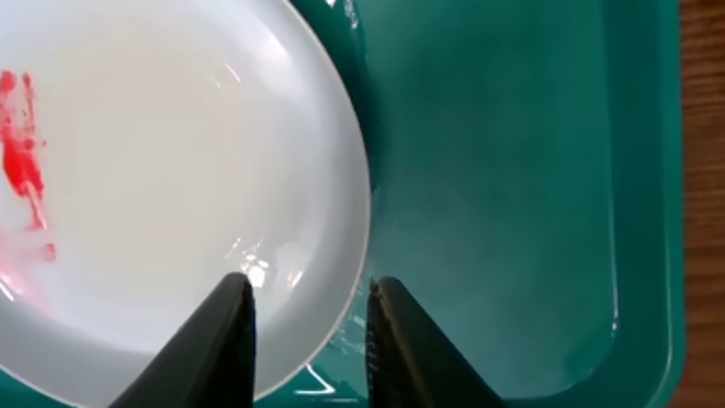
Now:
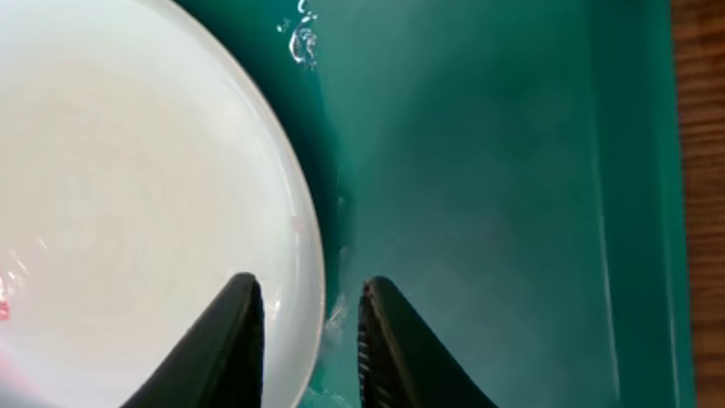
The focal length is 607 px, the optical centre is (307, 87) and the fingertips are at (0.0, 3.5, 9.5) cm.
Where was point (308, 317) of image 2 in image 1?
[347, 250]
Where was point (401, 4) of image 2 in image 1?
out of view
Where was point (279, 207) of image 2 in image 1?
[324, 149]
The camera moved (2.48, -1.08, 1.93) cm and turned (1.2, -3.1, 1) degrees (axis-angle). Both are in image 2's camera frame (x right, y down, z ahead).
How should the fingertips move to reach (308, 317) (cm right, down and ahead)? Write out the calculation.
Match in image 1: (347, 250)
Lens distortion: small
With the camera's turn undone = (347, 250) rotated by (-1.2, 3.1, -1) degrees = (383, 264)
Disparity in x = 383 − 308 = 75 px
Pixels from centre = 383 − 307 = 76 px
Depth = (focal length × move right − pixels from centre × move ahead) ÷ disparity = (607 × 2.48 − 76 × 1.93) ÷ 75 = (1505.36 − 146.68) ÷ 75 = 1358.68 ÷ 75 = 18.1 cm
Right of the camera = (x − centre x) × depth ÷ focal length = (308 − 307) × 18.1 ÷ 607 = 0.0 cm
Down from the camera = (y − centre y) × depth ÷ focal length = (317 − 87) × 18.1 ÷ 607 = 6.9 cm
From the fingertips = (right, down, depth) − fingertips = (0.0, 6.9, 18.1) − (0.0, 3.5, 9.5) = (0.0, 3.4, 8.6) cm
Would the fingertips close on that exact spot? no
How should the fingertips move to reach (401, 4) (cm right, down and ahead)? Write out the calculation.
Match in image 1: out of view, so can't triangulate
Depth by eye ≈ 16.5 cm
Right of the camera = (x − centre x) × depth ÷ focal length = (401 − 307) × 16.5 ÷ 607 = 2.6 cm
Down from the camera = (y − centre y) × depth ÷ focal length = (4 − 87) × 16.5 ÷ 607 = -2.3 cm
From the fingertips = (right, down, depth) − fingertips = (2.6, -2.3, 16.5) − (0.0, 3.5, 9.5) = (2.6, -5.8, 7.0) cm
Would the fingertips close on that exact spot? no
